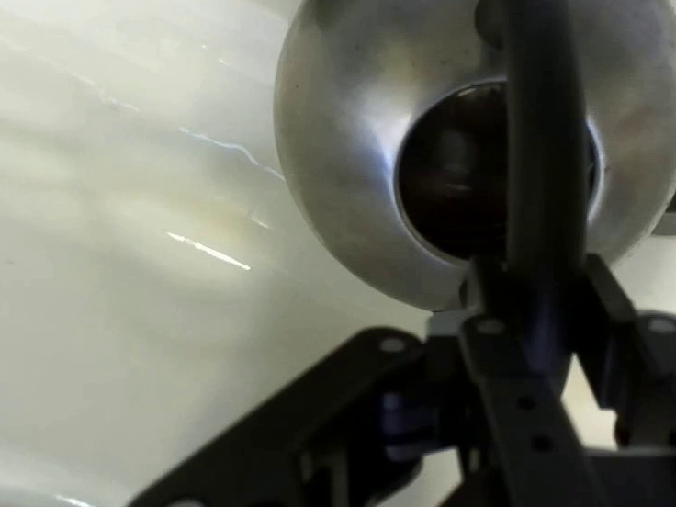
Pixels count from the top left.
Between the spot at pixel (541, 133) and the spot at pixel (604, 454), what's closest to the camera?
spot at pixel (604, 454)

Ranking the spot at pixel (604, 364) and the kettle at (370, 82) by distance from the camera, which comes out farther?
kettle at (370, 82)

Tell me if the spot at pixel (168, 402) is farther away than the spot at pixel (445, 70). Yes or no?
Yes.

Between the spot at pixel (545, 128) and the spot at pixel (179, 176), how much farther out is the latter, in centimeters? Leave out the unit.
24.4

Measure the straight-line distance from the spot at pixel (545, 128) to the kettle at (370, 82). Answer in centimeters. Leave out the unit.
7.3

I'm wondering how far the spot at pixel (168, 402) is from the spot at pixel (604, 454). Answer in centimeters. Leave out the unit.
39.4

